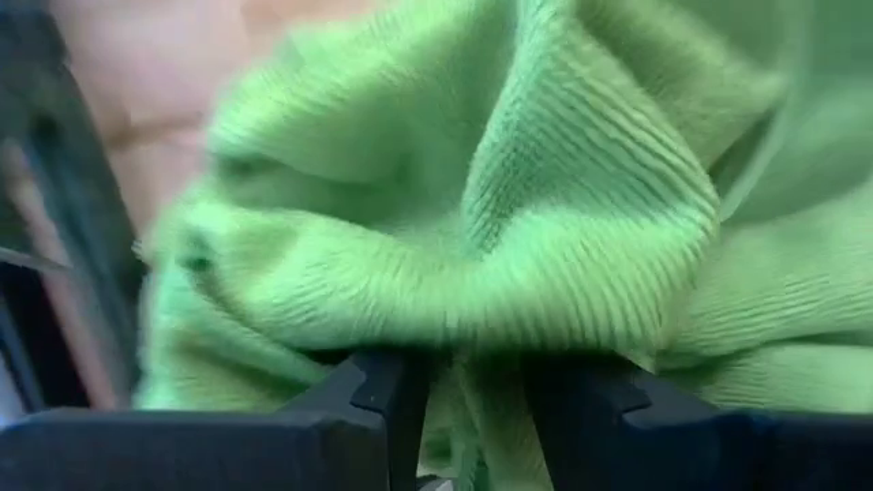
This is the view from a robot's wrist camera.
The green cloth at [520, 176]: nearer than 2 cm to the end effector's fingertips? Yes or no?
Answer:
no
